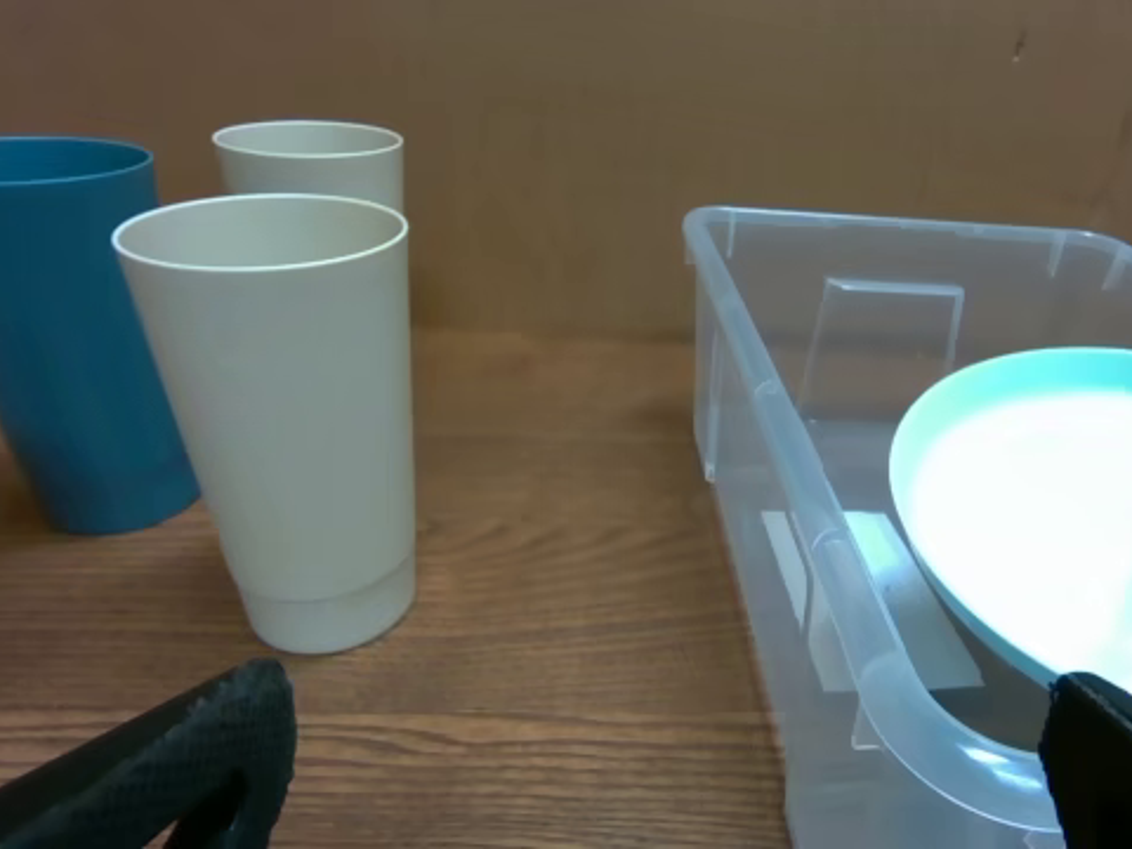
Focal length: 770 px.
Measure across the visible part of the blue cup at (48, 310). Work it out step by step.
Actual span: about 17.8 cm
Opposite edges: (25, 137), (79, 532)
Apparent span = sqrt((79 - 25)^2 + (532 - 137)^2) = 399 px
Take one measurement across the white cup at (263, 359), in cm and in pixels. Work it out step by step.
Actual span: about 17.6 cm
Opposite edges: (259, 195), (272, 643)
Apparent span = sqrt((272 - 259)^2 + (643 - 195)^2) = 448 px
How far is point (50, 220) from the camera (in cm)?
28.5
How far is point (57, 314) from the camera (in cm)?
30.2
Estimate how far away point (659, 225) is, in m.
0.575
